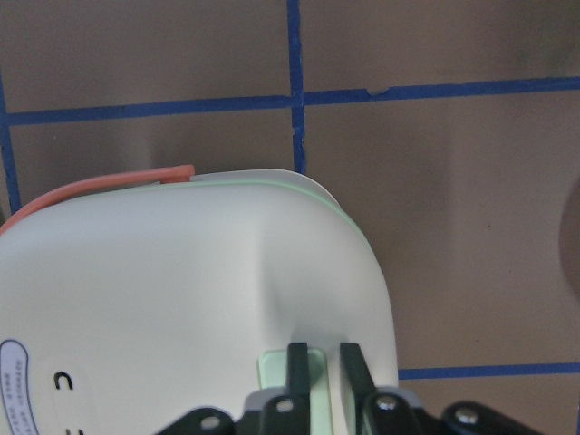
<question>what is distance of the button near (270, 371) to the camera
Use centimetres. Reply in plain English.</question>
<answer>The depth is 16.7 centimeters.</answer>
<question>i need the depth for the spot at (304, 170)
Use centimetres. Reply in plain English.</question>
<answer>Estimated at 34.0 centimeters.</answer>
<question>Check if the spot at (18, 149) is closer to camera than the spot at (259, 396).</question>
<answer>no</answer>
<question>What is the distance between the camera and the spot at (428, 191) in centimetres? Reply in plain English.</question>
<answer>About 34.1 centimeters from the camera.</answer>
<question>50 centimeters — is the spot at (567, 100) closer than that to the camera?</question>
<answer>yes</answer>
<question>Between the button near (270, 371) and the spot at (304, 170), how far is it in centimetres? Reply in plain English.</question>
<answer>Looks like 19.9 centimeters.</answer>
